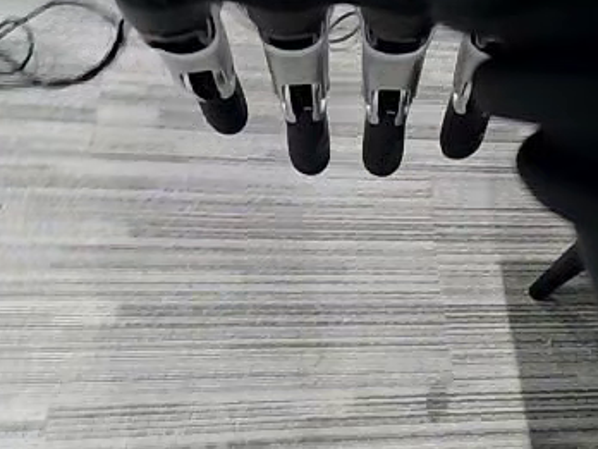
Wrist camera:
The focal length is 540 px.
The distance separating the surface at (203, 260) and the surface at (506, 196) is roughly 17.7 inches.
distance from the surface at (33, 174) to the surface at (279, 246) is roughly 13.1 inches
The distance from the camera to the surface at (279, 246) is 28.8 inches.
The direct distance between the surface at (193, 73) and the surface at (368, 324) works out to 22.5 inches.
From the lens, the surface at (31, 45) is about 33.9 inches away.
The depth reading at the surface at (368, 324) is 27.1 inches.
